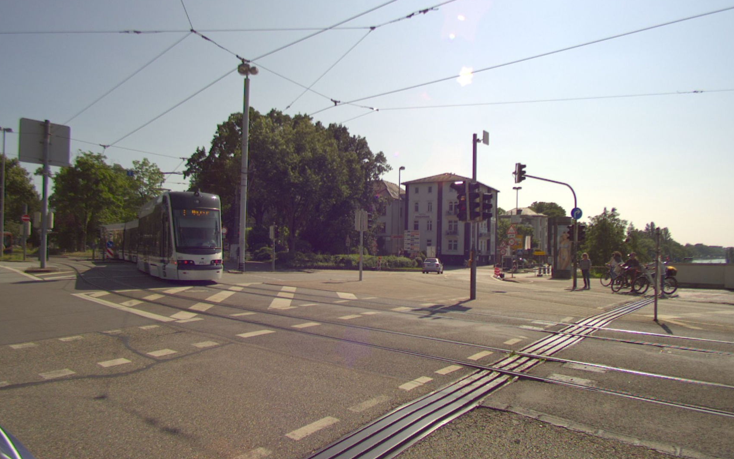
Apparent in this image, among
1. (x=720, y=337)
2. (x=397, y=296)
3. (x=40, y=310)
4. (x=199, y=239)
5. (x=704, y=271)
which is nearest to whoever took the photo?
(x=720, y=337)

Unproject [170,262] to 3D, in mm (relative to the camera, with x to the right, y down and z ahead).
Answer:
(-7482, 1240, 15993)

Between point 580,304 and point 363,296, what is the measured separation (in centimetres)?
635

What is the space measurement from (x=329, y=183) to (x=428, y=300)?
24242 millimetres

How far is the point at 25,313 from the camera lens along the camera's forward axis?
9.37m

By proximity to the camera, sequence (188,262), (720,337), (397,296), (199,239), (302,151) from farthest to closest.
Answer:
(302,151)
(199,239)
(188,262)
(397,296)
(720,337)

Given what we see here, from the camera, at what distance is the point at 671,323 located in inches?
350

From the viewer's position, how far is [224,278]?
15.8m

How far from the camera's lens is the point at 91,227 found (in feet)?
217

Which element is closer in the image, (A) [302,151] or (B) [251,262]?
(A) [302,151]

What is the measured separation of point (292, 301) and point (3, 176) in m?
48.9

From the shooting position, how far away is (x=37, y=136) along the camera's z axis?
23.1 meters

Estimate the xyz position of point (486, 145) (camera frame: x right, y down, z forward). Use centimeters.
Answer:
(354, -241, 1284)

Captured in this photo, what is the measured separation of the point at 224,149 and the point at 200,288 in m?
45.9

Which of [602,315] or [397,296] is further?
[397,296]

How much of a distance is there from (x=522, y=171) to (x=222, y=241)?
1362cm

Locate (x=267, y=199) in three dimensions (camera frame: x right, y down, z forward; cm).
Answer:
(-819, -244, 3490)

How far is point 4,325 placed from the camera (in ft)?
25.7

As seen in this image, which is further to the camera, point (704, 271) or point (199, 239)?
point (704, 271)

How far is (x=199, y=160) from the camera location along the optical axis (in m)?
54.0

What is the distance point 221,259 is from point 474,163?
31.5ft

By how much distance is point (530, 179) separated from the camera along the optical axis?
813 inches

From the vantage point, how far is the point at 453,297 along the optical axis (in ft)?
44.5
